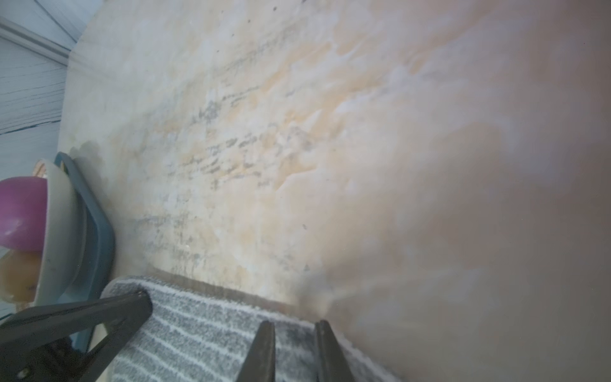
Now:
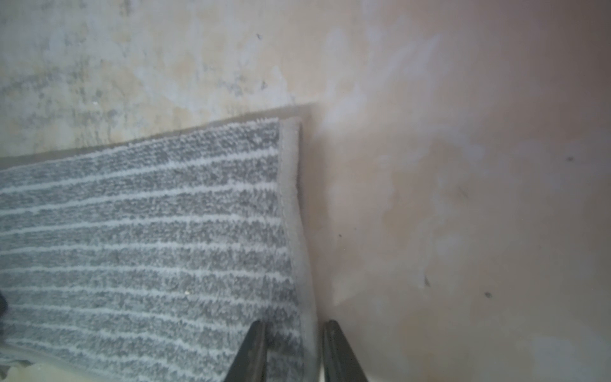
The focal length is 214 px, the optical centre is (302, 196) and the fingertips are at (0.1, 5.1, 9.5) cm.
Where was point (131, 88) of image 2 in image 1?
[211, 241]
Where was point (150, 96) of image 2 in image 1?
[222, 251]
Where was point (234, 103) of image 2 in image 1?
[281, 275]
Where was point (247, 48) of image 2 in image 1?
[295, 233]
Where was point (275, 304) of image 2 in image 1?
out of view
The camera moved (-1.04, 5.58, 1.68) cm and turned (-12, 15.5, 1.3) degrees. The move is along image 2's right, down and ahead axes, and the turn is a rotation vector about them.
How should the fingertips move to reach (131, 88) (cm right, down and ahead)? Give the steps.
Same point in image 1: (211, 241)
Lens distortion: small, but non-square pixels can throw off triangulation
Depth by eye ≈ 11.5 cm
Right of the camera ≈ -9.2 cm
Down from the camera ≈ -5.4 cm
Offset = (right, down, depth) − fingertips = (-9.2, -5.4, 11.5) − (0.1, 5.1, 9.5) = (-9.3, -10.5, 2.0) cm
Is that point where the fingertips would close? no
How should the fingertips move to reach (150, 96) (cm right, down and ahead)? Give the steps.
Same point in image 1: (222, 251)
Lens distortion: small, but non-square pixels can throw off triangulation
Depth by eye ≈ 11.1 cm
Right of the camera ≈ -7.9 cm
Down from the camera ≈ -4.8 cm
Offset = (right, down, depth) − fingertips = (-7.9, -4.8, 11.1) − (0.1, 5.1, 9.5) = (-8.0, -9.9, 1.6) cm
Is that point where the fingertips would close? no
